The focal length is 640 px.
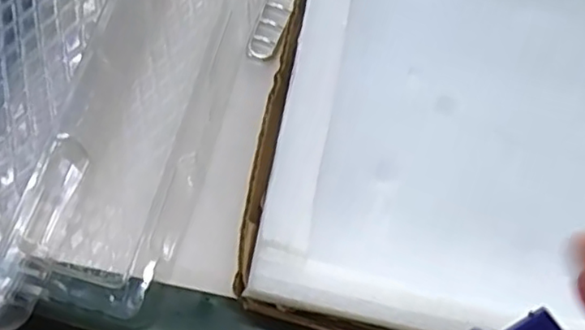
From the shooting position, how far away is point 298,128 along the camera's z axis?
0.303 meters

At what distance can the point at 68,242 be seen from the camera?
0.345 m

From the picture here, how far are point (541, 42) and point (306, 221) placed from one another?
177 mm

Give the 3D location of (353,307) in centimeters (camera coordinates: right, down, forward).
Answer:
(2.6, 6.2, 27.6)

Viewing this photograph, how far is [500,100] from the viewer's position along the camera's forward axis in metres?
0.346

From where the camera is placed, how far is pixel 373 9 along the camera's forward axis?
0.341 metres

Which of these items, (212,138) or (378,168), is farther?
(212,138)

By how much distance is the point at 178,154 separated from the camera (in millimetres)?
360

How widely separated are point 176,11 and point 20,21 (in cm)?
9.2

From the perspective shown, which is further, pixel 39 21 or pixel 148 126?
pixel 148 126

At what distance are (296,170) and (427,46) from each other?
0.356ft

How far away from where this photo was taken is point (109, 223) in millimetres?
360

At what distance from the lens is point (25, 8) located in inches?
13.31

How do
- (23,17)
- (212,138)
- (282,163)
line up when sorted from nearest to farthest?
1. (282,163)
2. (23,17)
3. (212,138)

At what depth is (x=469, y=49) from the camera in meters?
0.351

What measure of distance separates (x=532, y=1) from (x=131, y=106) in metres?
0.240

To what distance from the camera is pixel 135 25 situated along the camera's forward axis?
367 mm

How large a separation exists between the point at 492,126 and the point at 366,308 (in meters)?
0.129

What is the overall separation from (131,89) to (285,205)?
0.448 ft

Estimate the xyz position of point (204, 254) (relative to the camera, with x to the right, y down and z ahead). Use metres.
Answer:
(-0.051, 0.052, 0.368)

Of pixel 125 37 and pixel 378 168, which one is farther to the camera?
pixel 125 37

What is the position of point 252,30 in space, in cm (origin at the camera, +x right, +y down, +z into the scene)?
(-2.5, -8.3, 39.5)

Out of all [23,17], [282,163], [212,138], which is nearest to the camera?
[282,163]
